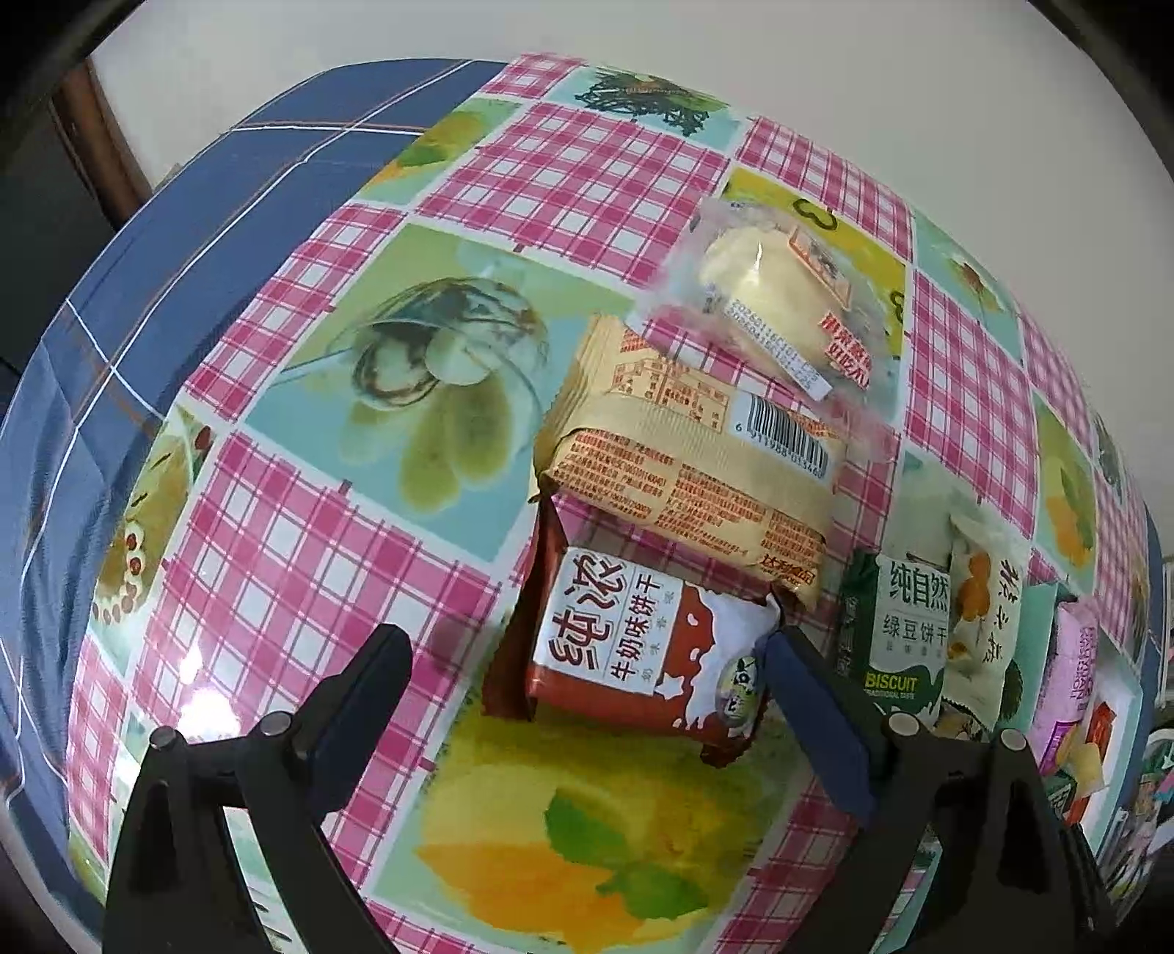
How wide do my fingers need to spread to hold the yellow bread packet near (x=695, y=459) in cm?
Roughly 4.6 cm.
Give the depth of the yellow bread packet near (x=695, y=459) relative to the camera. Answer in cm.
Close to 11.4 cm.
Now find how far the small green pack near (x=894, y=604) is from the yellow bread packet near (x=695, y=459). Answer in cm.
I get 8.2 cm.
Quick one: depth of the small green pack near (x=894, y=604) in cm?
I'd say 11.6 cm.
